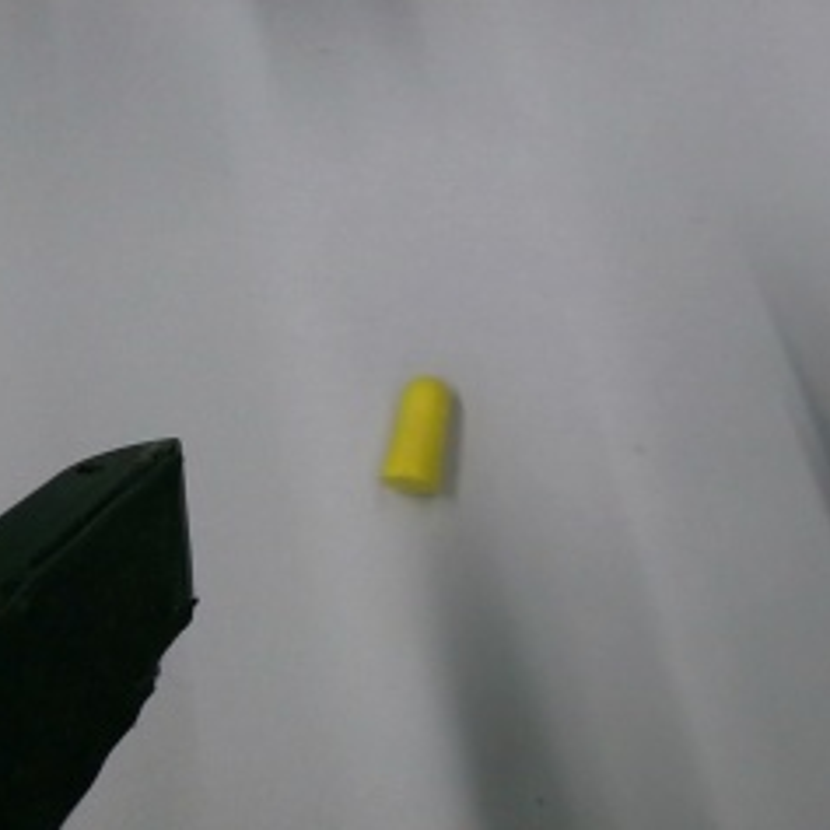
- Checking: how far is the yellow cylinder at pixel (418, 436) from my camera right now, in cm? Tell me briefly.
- The depth of the yellow cylinder at pixel (418, 436) is 15.7 centimetres.
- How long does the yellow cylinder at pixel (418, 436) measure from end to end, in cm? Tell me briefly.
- Along its longest axis, the yellow cylinder at pixel (418, 436) measures 2.4 centimetres.
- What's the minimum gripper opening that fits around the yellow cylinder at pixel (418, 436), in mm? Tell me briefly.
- The yellow cylinder at pixel (418, 436) is approximately 13 millimetres in width.
